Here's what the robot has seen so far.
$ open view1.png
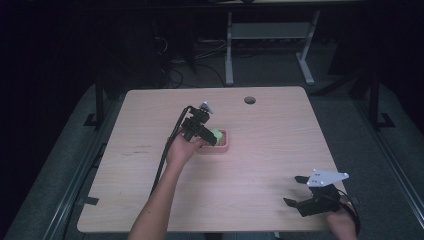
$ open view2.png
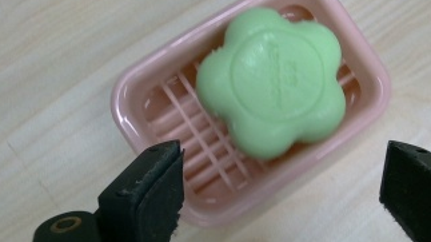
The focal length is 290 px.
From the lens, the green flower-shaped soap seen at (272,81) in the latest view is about 11.6 cm away.
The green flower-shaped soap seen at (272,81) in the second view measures 6.0 cm across.
